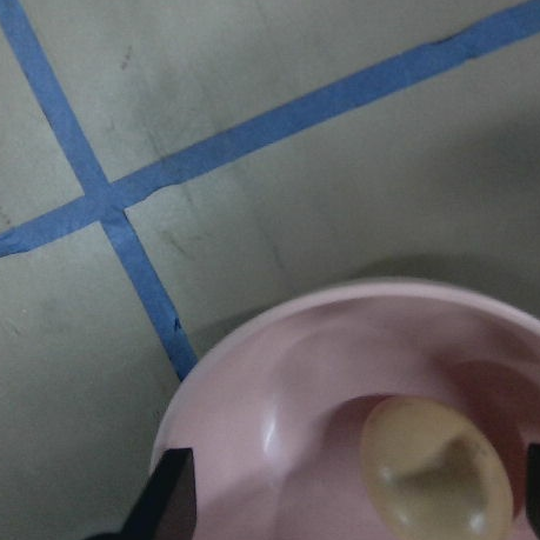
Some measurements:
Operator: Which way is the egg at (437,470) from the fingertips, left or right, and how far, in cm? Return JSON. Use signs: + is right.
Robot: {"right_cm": 2.5}
